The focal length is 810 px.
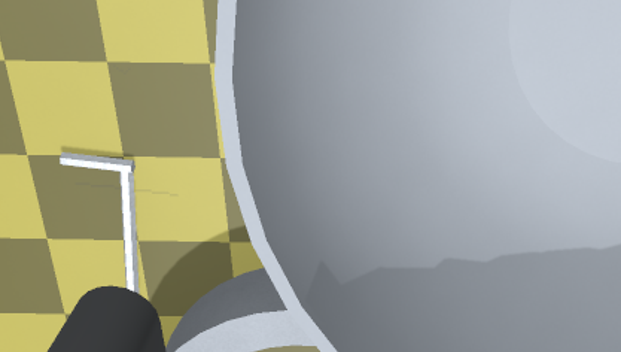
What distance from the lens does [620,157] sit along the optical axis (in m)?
0.205

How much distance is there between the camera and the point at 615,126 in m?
0.202

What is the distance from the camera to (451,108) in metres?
0.199

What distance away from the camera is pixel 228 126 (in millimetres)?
145

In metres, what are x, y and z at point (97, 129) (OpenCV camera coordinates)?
(-0.056, -0.012, 0.225)

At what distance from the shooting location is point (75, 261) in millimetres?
245

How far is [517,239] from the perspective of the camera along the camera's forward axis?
0.676 ft

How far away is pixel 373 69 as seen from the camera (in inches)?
7.26

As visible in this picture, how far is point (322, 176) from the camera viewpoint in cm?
17.6
